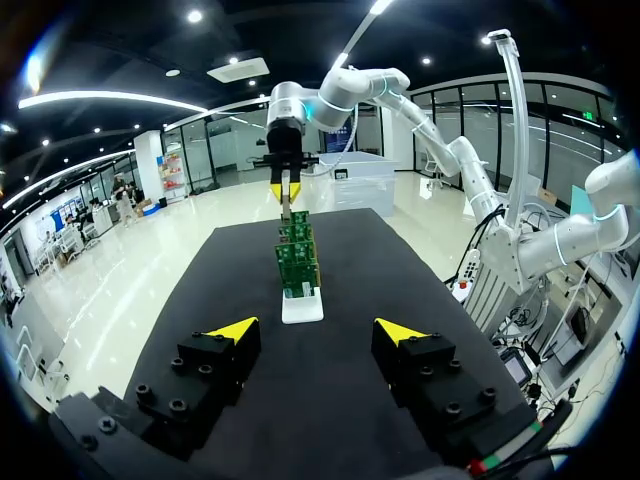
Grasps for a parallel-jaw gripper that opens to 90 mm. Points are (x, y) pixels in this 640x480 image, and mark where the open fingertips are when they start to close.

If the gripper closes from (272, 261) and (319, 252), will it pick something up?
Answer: Yes

